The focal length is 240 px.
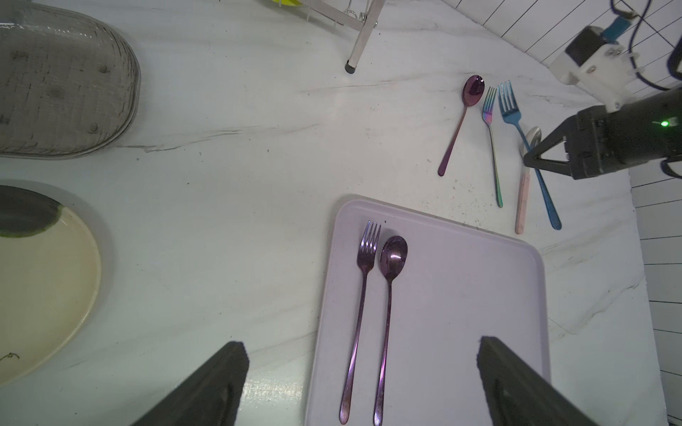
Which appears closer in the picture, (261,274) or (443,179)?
(261,274)

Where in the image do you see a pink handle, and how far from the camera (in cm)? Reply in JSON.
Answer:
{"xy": [523, 192], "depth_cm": 44.5}

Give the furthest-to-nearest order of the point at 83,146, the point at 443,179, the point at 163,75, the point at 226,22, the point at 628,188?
the point at 628,188 → the point at 443,179 → the point at 226,22 → the point at 163,75 → the point at 83,146

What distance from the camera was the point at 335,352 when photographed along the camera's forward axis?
0.916ft

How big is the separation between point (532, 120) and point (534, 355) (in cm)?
42.8

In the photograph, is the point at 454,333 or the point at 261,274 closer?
the point at 261,274

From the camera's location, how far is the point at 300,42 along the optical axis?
0.337 meters

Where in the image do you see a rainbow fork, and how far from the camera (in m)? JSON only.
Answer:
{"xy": [492, 148], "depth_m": 0.442}

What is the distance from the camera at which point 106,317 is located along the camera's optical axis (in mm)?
215

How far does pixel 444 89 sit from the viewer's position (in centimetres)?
42.6

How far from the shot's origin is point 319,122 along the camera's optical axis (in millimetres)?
327

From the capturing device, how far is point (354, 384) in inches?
11.05

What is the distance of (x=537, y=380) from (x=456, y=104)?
45.0cm

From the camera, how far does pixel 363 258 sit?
1.007 ft

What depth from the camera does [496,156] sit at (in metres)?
0.443

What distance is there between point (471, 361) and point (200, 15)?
562 mm

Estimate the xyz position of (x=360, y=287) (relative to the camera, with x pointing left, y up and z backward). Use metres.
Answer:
(-0.016, -0.089, -0.304)

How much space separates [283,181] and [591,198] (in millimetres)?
667

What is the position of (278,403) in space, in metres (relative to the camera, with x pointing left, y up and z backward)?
(0.073, -0.188, -0.251)

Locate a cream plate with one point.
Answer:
(45, 288)
